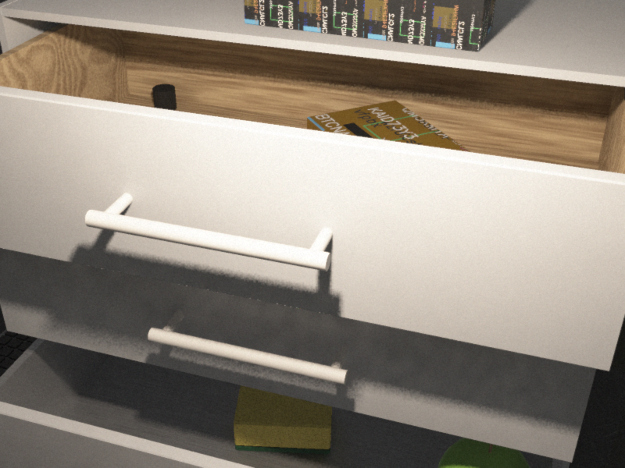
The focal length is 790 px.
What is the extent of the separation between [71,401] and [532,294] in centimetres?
54.3

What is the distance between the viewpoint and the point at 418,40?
1.851 feet

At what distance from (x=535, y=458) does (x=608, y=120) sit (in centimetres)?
32.9

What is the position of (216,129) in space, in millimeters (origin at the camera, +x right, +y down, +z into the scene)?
(-57, -63, 470)

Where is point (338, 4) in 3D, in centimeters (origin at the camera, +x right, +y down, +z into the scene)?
(1.9, -16.7, 57.1)

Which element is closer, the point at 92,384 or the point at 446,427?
the point at 446,427

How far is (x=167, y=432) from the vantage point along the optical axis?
79.0cm

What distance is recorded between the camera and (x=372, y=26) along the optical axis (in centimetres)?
57.1

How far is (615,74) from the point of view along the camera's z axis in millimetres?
519

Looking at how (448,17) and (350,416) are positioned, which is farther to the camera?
(350,416)

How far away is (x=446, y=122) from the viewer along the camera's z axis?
2.419 ft

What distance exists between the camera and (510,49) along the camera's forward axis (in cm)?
55.9

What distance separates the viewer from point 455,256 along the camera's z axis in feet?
1.523

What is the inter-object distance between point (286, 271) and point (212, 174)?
0.079 metres

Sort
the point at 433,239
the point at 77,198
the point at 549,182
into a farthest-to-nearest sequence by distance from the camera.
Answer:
the point at 77,198 → the point at 433,239 → the point at 549,182

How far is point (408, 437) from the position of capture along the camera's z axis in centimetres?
78.7

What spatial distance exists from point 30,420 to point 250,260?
259 mm
